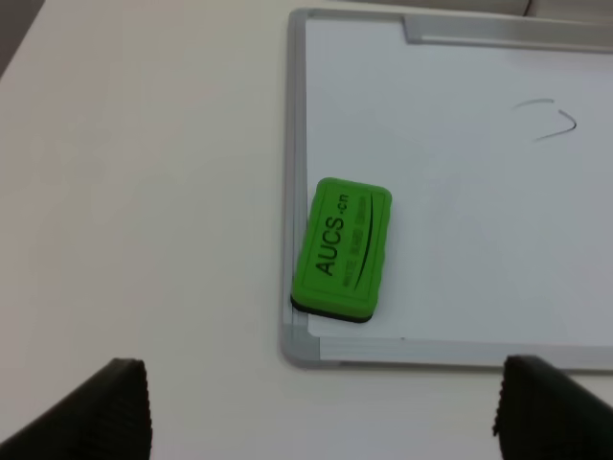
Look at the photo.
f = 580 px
How far does the camera sit from the spot at x=315, y=34 in cm? Use a full sentence. The spot at x=315, y=34 lies at roughly 58.0 cm from the camera.
How far is the spot at x=249, y=389 away from the eraser at pixel x=342, y=249 in cm? Use a full sentence. The eraser at pixel x=342, y=249 lies at a distance from the spot at x=249, y=389 of about 11.3 cm.
Determine whether the spot at x=50, y=22 is positioned farther from the camera than the spot at x=249, y=389. Yep.
What distance is the eraser at pixel x=342, y=249 from the camera at in cm? Use a full sentence. The z-distance from the camera to the eraser at pixel x=342, y=249 is 40.7 cm.
For the log: distance between the spot at x=102, y=287 and the spot at x=315, y=34 in cm? Use a full sentence. The Euclidean distance from the spot at x=102, y=287 to the spot at x=315, y=34 measures 32.8 cm.
